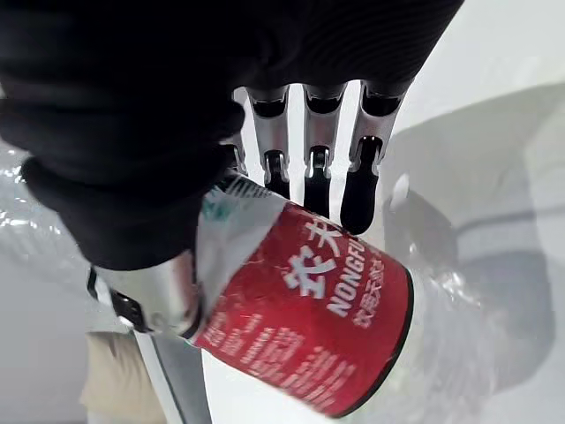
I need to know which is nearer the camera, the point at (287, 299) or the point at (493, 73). The point at (287, 299).
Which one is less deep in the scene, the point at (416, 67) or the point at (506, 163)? The point at (416, 67).
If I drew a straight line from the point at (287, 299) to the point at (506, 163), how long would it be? 116 mm.
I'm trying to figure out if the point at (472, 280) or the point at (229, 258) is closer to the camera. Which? The point at (229, 258).
